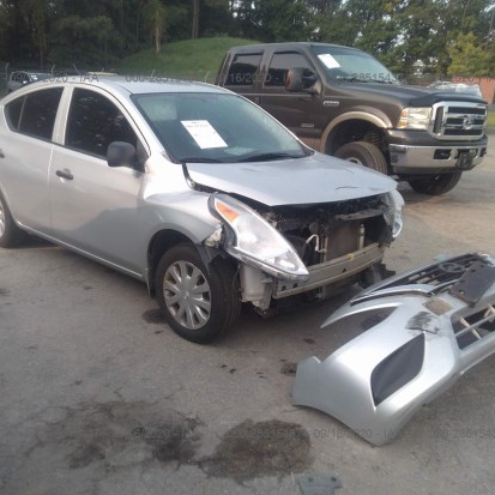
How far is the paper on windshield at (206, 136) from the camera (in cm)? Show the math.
Edges: (181, 121), (227, 147)
Physical size ≈ 41.3 cm
Apparent size = √((227 - 181)² + (147 - 121)²) = 53 px
Focal length ≈ 560 px
Depth = focal length · physical size / apparent size = 560 · 41.3 / 53 = 436.4 cm
